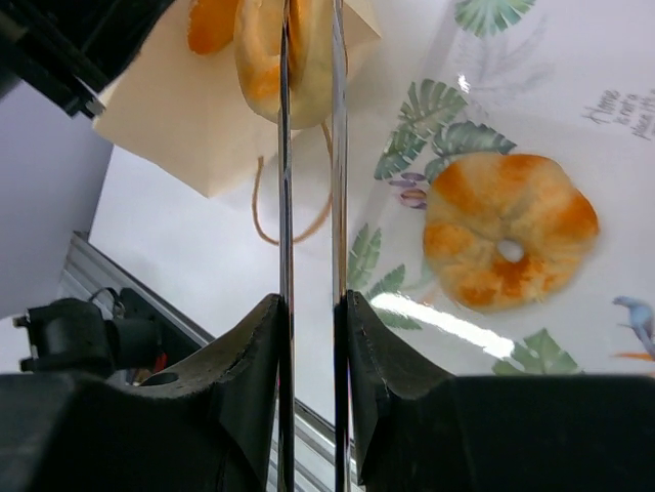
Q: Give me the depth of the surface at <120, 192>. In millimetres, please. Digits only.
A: 598
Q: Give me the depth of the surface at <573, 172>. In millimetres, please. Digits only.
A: 272
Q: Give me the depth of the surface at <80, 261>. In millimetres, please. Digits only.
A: 643
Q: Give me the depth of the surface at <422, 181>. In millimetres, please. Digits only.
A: 334
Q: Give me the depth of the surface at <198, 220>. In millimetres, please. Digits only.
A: 494
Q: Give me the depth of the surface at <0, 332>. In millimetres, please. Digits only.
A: 384
